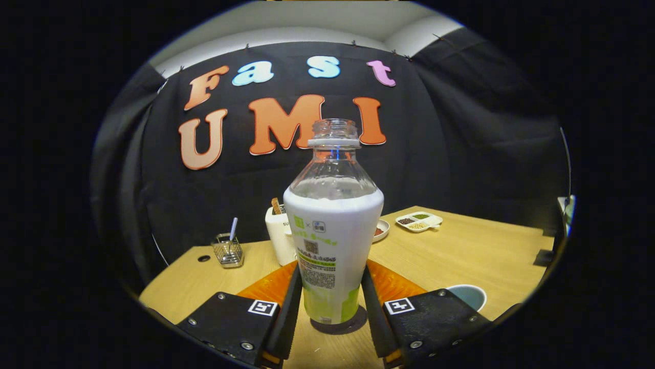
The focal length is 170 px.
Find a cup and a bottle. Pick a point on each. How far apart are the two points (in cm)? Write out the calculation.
Cup: pixel (276, 221), depth ≈ 35.9 cm
Bottle: pixel (333, 195), depth ≈ 8.2 cm
Offset across the image ≈ 14.7 cm
Depth offset = 35.9 − 8.2 = 27.7 cm
Total distance = √(offset across the image² + depth offset²) = √(14.7² + 27.7²) = 31.4 cm
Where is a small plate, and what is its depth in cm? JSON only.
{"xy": [383, 224], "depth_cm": 55.4}
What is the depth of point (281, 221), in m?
0.361
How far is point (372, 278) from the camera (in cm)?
10.6
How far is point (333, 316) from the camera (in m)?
0.116
